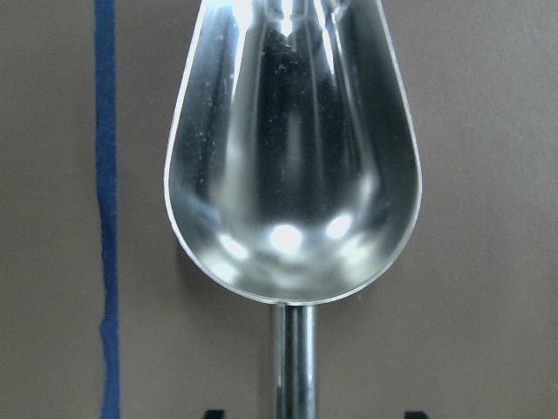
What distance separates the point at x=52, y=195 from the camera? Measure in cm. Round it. 19 cm.
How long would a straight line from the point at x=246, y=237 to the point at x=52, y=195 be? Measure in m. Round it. I get 0.10 m.
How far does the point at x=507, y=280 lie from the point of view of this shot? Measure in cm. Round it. Looks like 20 cm.
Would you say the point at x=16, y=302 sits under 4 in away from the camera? no
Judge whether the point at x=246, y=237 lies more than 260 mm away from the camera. no
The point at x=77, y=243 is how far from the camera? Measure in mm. Somewhere near 194 mm.
